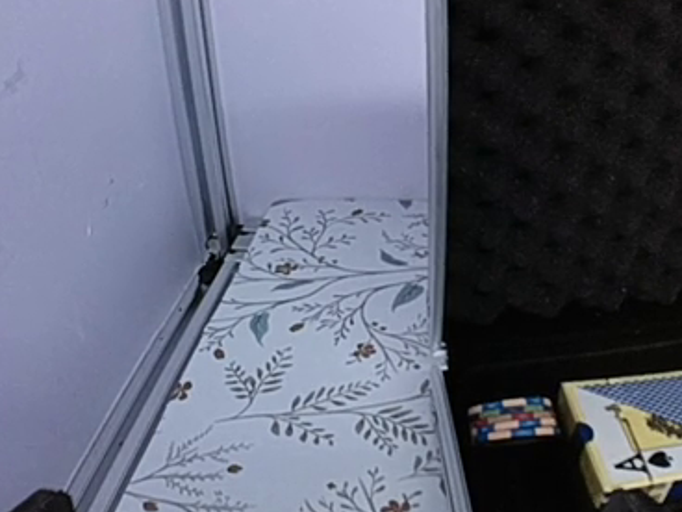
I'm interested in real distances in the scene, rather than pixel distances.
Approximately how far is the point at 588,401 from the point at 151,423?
8.64 inches

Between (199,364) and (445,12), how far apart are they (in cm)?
24.6

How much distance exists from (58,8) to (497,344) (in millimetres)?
296

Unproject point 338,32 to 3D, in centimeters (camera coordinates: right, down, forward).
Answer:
(-0.2, -16.9, 45.7)

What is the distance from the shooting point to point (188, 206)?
0.494 metres

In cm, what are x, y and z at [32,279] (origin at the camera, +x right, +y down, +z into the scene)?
(-16.3, 1.4, 30.7)

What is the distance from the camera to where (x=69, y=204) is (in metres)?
0.338

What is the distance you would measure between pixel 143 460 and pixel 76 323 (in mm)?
98

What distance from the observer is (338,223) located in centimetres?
49.4

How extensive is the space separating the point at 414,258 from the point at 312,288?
77 millimetres

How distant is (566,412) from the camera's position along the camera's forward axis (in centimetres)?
26.7

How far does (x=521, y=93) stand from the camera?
224 mm

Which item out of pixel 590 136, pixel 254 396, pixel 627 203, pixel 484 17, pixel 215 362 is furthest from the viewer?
pixel 215 362

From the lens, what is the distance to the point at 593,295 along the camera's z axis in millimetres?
292

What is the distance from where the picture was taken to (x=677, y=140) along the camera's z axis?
0.238 m

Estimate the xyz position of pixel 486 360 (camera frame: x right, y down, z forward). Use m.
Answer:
(0.069, 0.050, 0.292)

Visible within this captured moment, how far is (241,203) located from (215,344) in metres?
0.197

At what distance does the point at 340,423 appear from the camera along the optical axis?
313mm

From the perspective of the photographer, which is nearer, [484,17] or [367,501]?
[484,17]

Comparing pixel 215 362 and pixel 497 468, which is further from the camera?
pixel 215 362

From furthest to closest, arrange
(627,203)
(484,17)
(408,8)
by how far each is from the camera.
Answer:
(408,8) → (627,203) → (484,17)

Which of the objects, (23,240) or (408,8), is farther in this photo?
(408,8)

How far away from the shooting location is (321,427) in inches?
12.24
